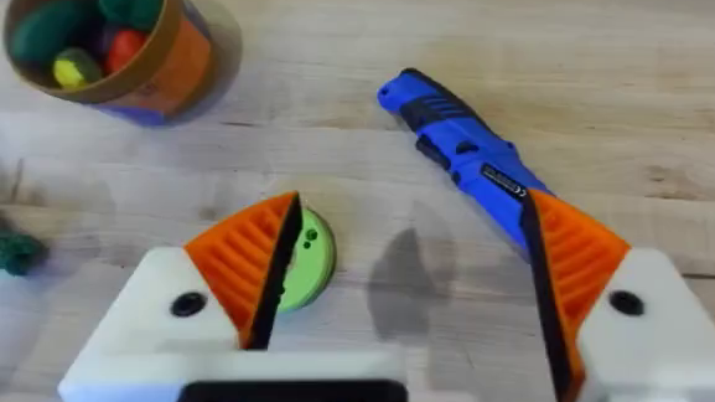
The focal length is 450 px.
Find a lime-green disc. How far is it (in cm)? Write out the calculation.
Position in the image: (310, 272)
Edges: (300, 307), (323, 220)
Span in pixels = √((323 − 300)² + (307 − 220)²) = 90 px
Actual span ≈ 6.9 cm
Depth = focal length × actual span ÷ span in pixels = 450 × 6.9 ÷ 90 = 34.5 cm
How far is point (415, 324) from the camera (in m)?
0.358
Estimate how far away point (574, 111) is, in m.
0.384
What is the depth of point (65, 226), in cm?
41.4
